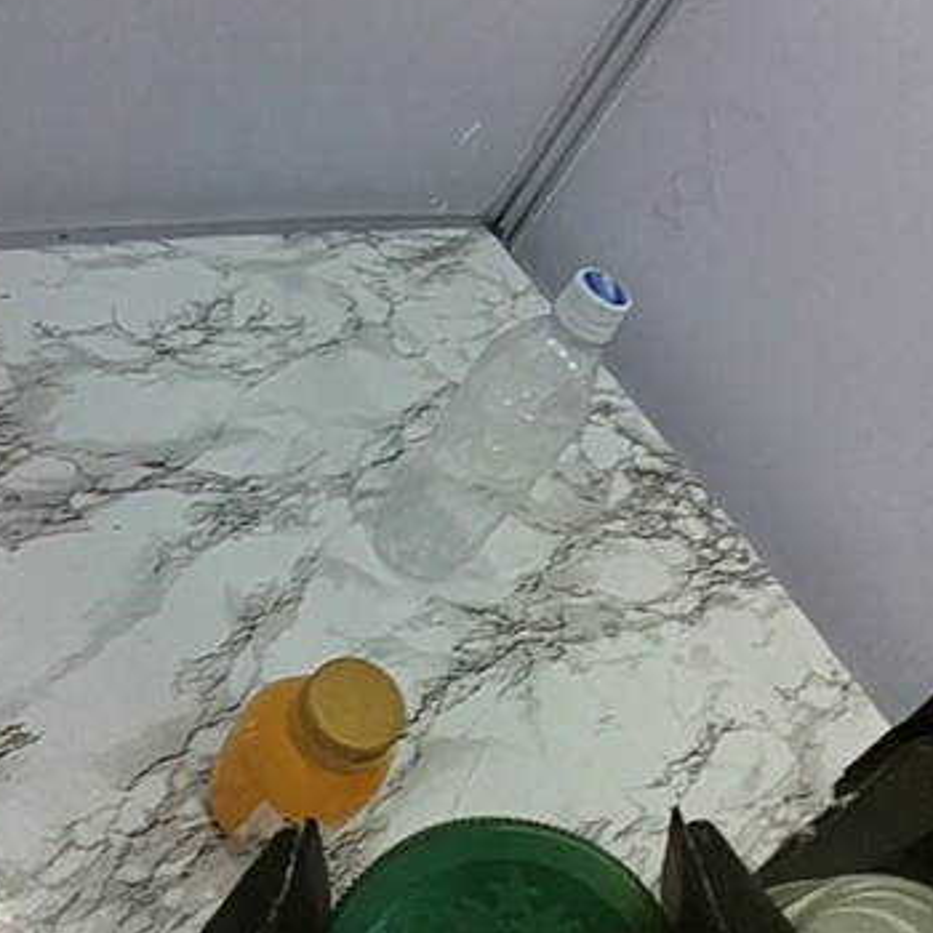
Edge to edge, how wide is the bottle located at (515, 409)?
0.064 meters

What's the camera depth reading for the bottle located at (515, 409)?
0.440 meters

